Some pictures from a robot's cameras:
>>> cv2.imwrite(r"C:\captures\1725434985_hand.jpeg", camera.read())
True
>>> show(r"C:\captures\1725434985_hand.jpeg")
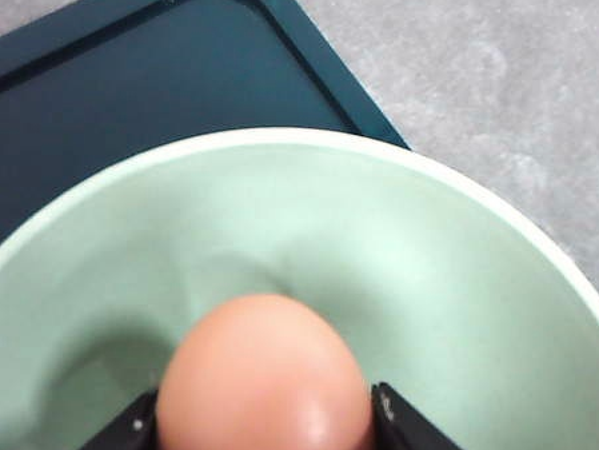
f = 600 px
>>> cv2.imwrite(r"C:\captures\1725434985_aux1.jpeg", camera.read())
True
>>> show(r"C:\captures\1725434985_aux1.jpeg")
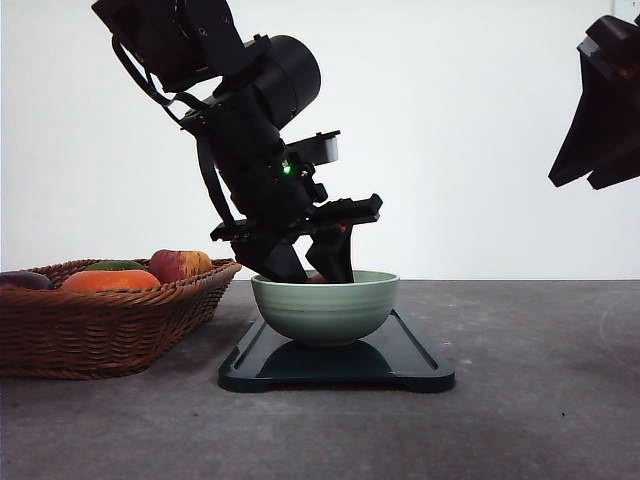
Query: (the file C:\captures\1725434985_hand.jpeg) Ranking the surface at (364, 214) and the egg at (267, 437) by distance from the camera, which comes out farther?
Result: The surface at (364, 214), it's more distant.
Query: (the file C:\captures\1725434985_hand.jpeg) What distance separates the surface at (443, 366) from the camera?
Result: Looks like 5.9 in.
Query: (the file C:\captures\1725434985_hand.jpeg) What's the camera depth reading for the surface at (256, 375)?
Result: The depth is 4.0 in.
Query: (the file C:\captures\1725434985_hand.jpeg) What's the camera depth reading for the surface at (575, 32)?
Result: 8.8 in, roughly.
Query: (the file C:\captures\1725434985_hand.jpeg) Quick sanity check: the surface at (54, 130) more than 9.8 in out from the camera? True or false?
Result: False
